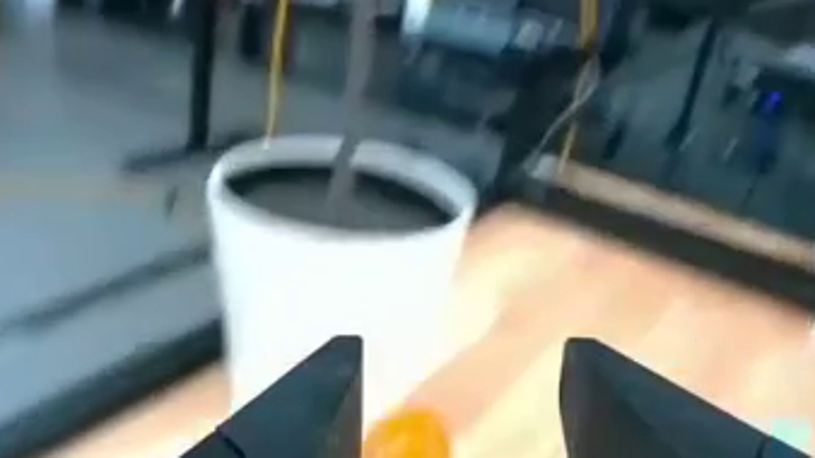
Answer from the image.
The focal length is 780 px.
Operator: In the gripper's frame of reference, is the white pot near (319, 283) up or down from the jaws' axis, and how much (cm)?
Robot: 8.2 centimetres down
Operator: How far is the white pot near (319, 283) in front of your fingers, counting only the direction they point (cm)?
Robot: 23.2 centimetres
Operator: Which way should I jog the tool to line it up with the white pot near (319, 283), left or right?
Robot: Left
